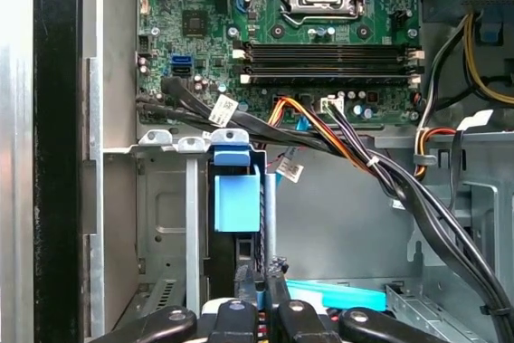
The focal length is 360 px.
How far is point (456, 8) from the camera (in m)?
0.291
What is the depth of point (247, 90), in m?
0.307
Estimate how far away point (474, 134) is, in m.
0.236
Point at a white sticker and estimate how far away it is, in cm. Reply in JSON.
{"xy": [225, 106], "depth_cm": 23.4}
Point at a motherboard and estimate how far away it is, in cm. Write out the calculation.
Pixel: (260, 11)
Endpoints: (138, 23), (418, 23)
Apparent size = 418 - 138 = 280 px
Real size ≈ 24.5 cm
Distance = focal length · real size / apparent size = 360 · 24.5 / 280 = 31.5 cm
